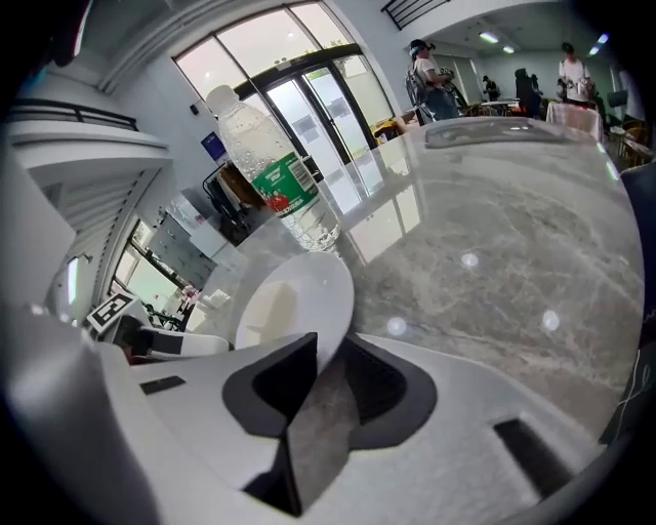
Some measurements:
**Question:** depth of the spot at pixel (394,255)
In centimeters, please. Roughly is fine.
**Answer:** 15 cm

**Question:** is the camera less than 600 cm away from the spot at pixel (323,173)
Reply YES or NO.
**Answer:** YES

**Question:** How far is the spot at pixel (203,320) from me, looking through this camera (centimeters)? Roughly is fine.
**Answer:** 29 cm

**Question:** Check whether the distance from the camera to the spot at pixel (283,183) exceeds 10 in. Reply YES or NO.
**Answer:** NO

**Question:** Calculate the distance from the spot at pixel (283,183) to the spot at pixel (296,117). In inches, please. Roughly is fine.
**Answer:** 144 in

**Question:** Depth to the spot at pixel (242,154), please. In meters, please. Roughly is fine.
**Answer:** 0.13 m

